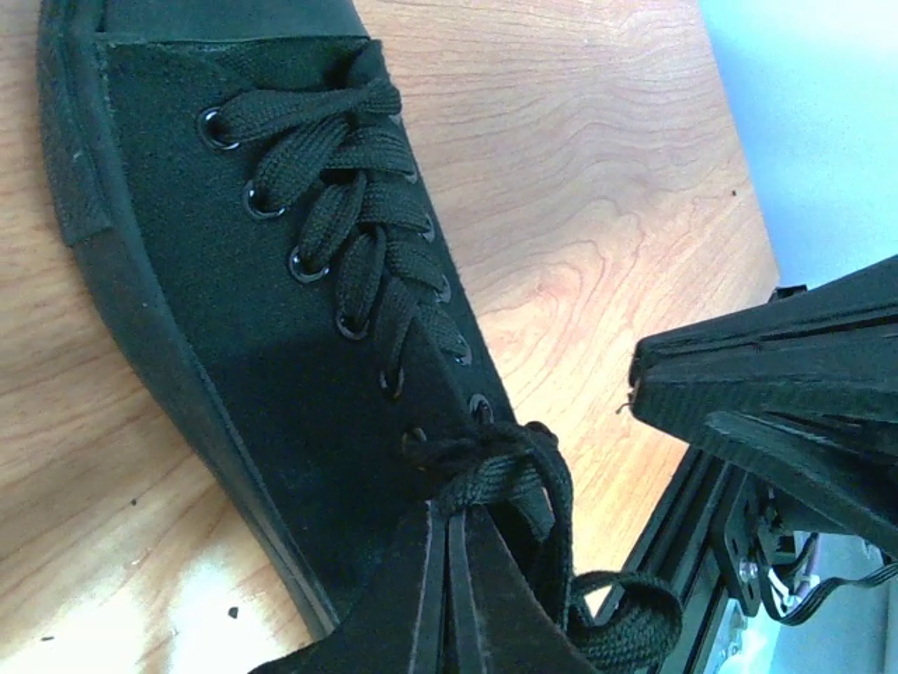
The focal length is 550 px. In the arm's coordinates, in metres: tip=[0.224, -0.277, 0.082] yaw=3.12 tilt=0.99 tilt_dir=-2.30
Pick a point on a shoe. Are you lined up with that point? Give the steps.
Shoe: pixel (250, 228)
Going straight down, the gripper lands at: (321, 524)
Gap right in the picture ≈ -0.025 m
Gap up in the picture ≈ 0.062 m
Picture right, in the arm's axes = (cos(yaw), sin(yaw)) = (cos(3.12), sin(3.12)) = (-1.000, 0.022)
Picture up, in the arm's axes = (-sin(yaw), cos(yaw)) = (-0.022, -1.000)
Move = gap right × picture right + gap up × picture up = -0.025 × (-1.000, 0.022) + 0.062 × (-0.022, -1.000) = (0.024, -0.063) m
Target = tip + move = (0.224, -0.277) + (0.024, -0.063) = (0.248, -0.340) m
Distance to move = √(0.024² + (-0.063)²) = 0.067 m
Lined up (within 0.02 m)? 0.067 ≥ 0.02, so no
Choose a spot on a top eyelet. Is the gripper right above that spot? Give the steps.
Top eyelet: pixel (206, 120)
Going straight down, the gripper lands at: (321, 524)
Gap right in the picture ≈ -0.038 m
Gap up in the picture ≈ 0.082 m
Picture right, in the arm's axes = (cos(yaw), sin(yaw)) = (cos(3.12), sin(3.12)) = (-1.000, 0.022)
Picture up, in the arm's axes = (-sin(yaw), cos(yaw)) = (-0.022, -1.000)
Move = gap right × picture right + gap up × picture up = -0.038 × (-1.000, 0.022) + 0.082 × (-0.022, -1.000) = (0.036, -0.083) m
Target = tip + move = (0.224, -0.277) + (0.036, -0.083) = (0.260, -0.360) m
Distance to move = √(0.036² + (-0.083)²) = 0.090 m
Lined up (within 0.02 m)? 0.090 ≥ 0.02, so no
